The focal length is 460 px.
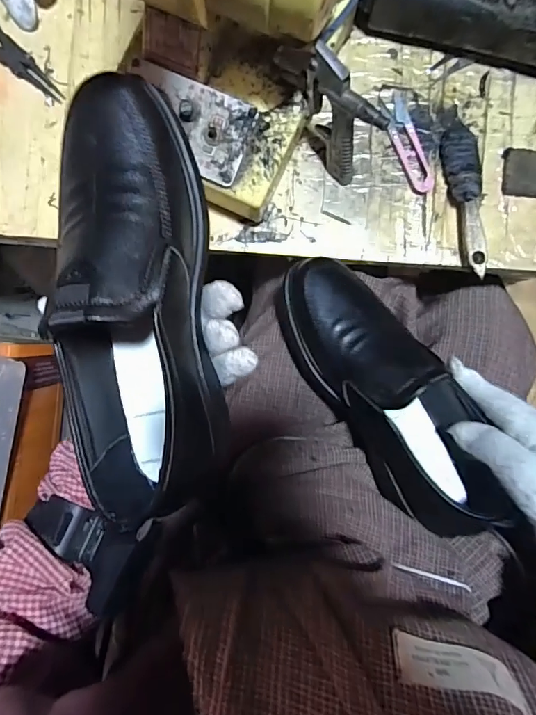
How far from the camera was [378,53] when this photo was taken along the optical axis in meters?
0.439

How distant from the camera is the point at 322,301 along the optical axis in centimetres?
40.1

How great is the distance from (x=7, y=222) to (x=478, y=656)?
19.71 inches

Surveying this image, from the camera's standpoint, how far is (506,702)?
234mm

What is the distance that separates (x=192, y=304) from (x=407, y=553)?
0.265 meters

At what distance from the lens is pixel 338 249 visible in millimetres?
437

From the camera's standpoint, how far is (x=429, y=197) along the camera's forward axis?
43.8 cm

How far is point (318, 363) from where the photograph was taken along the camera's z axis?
407mm

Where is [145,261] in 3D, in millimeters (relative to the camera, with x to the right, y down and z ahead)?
(-66, -53, 238)

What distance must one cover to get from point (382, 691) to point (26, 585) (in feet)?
0.737

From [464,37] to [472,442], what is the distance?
0.362m

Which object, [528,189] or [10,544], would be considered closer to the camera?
[10,544]

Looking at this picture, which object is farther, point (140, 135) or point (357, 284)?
point (357, 284)

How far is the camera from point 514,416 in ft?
1.183

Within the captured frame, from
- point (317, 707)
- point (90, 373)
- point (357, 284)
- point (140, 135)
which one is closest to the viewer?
point (317, 707)

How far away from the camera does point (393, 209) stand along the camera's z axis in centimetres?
43.9

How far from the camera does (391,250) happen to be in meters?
0.438

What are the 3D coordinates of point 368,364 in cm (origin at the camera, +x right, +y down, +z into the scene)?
(7.9, 0.3, 37.1)

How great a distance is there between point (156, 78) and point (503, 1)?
0.347m

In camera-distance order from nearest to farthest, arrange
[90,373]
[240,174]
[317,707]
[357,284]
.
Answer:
[317,707] < [90,373] < [240,174] < [357,284]

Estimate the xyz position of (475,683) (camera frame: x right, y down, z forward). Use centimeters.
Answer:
(10.0, 15.6, 23.8)

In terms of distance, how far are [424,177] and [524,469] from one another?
10.65 inches
